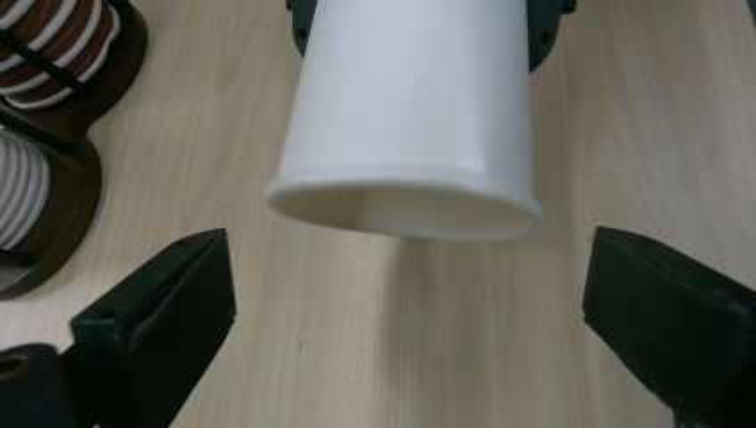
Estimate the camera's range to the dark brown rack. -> ~22.4 centimeters.
